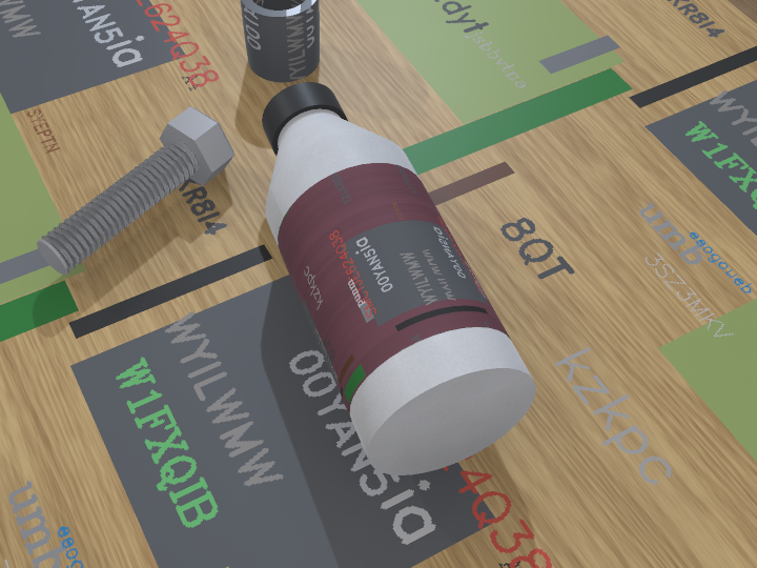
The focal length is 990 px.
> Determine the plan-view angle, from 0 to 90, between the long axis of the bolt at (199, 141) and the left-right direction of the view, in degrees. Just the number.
51
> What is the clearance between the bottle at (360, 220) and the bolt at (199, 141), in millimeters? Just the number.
15
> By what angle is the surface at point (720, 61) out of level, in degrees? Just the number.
0
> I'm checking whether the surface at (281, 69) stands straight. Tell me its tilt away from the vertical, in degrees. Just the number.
2
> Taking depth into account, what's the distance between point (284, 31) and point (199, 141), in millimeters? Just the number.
67
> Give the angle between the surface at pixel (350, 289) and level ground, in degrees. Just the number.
38
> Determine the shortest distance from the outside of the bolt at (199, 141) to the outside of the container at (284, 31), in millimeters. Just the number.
48
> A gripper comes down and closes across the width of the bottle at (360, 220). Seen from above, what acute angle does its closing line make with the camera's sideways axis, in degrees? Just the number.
23
